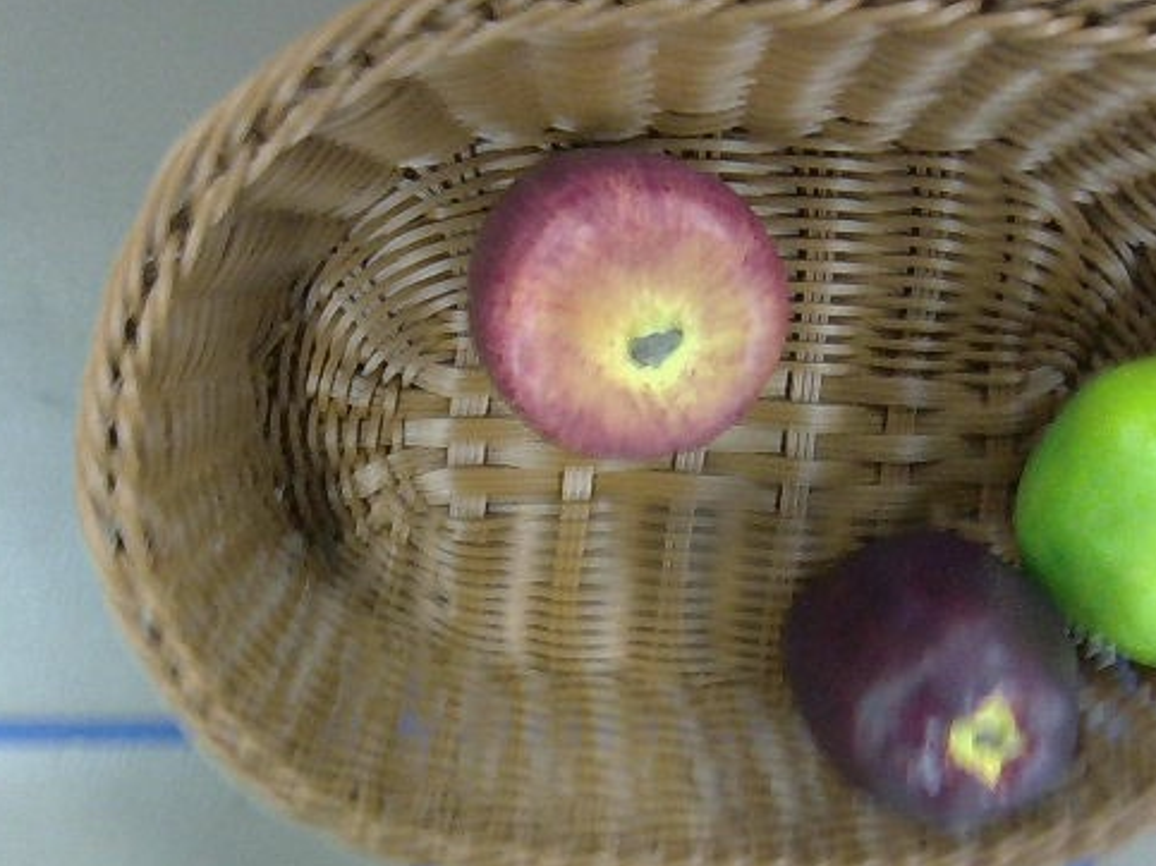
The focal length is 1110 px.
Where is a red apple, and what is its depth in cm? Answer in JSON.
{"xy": [628, 295], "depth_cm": 25.2}
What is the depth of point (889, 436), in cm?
33.9
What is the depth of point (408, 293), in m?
0.32
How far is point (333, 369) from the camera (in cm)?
32.6
